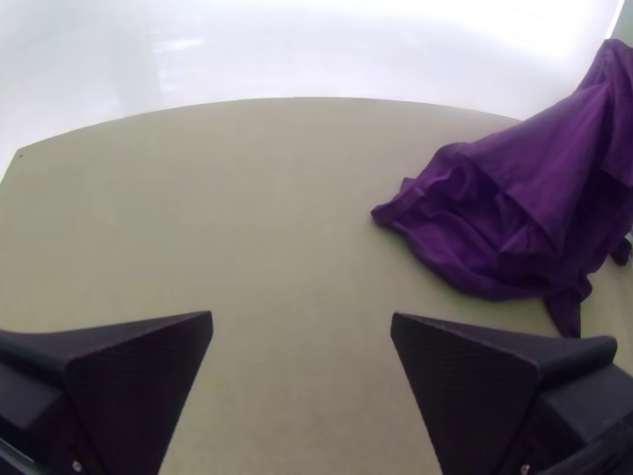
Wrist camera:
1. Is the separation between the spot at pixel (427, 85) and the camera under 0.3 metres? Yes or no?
No.
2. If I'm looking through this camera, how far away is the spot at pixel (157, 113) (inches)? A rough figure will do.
15 inches.
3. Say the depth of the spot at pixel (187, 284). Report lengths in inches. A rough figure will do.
9 inches.
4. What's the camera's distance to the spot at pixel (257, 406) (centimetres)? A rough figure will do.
19 centimetres.
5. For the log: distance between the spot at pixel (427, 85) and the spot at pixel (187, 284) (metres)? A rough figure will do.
0.64 metres.
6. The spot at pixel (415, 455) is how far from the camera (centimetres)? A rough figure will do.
19 centimetres.
